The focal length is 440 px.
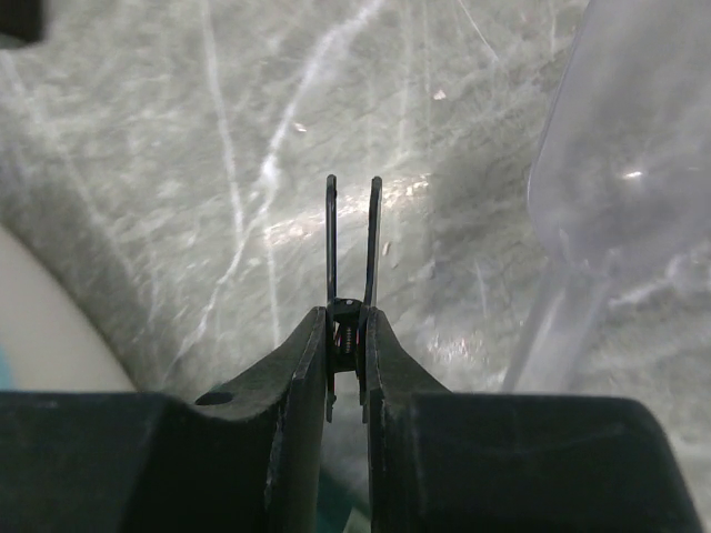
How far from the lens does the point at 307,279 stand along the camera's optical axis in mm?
252

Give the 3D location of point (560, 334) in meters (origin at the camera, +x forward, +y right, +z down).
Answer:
(0.204, 0.092, 0.033)

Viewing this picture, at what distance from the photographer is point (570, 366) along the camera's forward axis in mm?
205

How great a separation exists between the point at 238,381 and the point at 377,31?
18.4 centimetres

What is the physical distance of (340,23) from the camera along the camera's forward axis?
21.3cm

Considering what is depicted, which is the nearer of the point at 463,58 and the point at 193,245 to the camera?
the point at 463,58

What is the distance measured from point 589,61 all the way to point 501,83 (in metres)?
0.035

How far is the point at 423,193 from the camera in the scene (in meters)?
0.215

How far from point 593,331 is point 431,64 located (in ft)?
0.471

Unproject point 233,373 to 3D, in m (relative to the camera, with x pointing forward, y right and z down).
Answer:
(0.290, -0.087, 0.073)

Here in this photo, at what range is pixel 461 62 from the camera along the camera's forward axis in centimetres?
19.6

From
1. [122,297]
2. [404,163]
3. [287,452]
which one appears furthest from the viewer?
[122,297]

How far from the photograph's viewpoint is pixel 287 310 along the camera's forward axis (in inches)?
10.32

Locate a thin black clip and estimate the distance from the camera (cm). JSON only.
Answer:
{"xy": [347, 315], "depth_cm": 14.1}

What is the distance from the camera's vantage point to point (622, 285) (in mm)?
190

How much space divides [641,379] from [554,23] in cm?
15.9

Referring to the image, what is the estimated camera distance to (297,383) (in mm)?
84

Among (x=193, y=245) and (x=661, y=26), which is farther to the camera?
(x=193, y=245)

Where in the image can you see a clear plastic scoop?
(622, 167)
